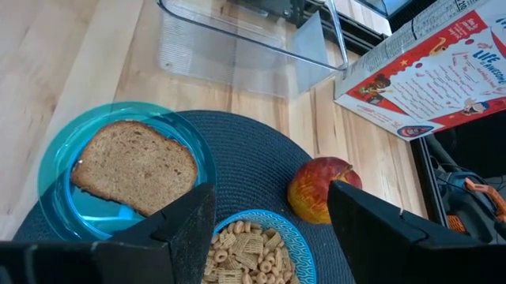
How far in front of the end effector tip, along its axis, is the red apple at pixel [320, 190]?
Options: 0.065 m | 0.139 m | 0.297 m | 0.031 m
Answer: 0.139 m
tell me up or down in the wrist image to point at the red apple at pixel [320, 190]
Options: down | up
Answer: down
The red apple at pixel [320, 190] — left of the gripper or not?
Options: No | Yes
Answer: No
